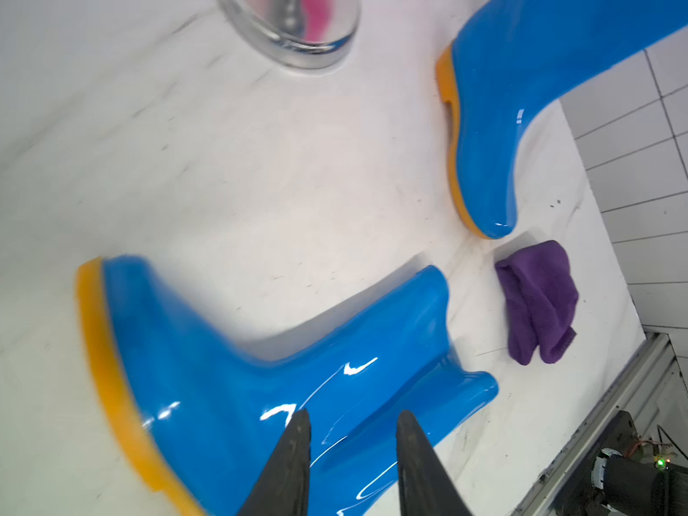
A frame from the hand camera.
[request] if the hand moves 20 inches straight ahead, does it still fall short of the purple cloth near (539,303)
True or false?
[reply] False.
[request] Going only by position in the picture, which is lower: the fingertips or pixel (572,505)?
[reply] Pixel (572,505).
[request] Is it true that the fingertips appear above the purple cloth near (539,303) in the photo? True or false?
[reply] False.
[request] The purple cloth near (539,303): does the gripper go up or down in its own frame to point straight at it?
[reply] down
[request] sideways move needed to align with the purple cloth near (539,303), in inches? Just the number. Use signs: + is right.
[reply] +9.0
